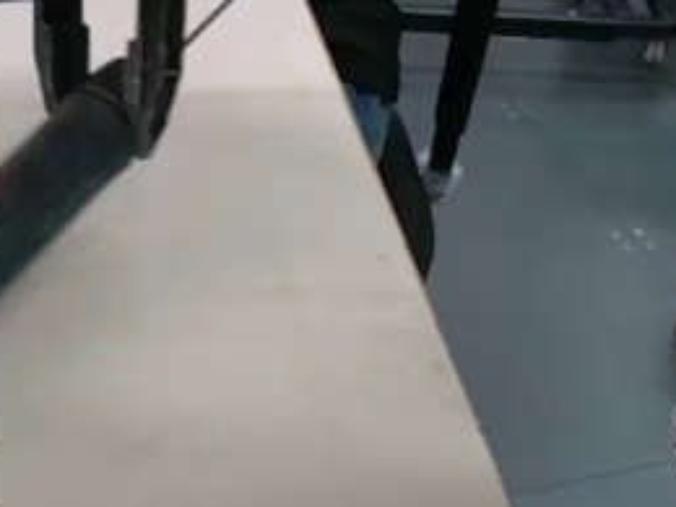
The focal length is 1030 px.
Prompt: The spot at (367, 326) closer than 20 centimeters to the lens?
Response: No.

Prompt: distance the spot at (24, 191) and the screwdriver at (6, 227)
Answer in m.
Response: About 0.016 meters.

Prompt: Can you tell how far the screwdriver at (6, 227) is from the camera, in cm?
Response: Maybe 38.8 centimeters.

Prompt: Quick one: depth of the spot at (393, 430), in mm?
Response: Close to 375 millimeters.

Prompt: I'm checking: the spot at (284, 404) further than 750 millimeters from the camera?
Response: No.

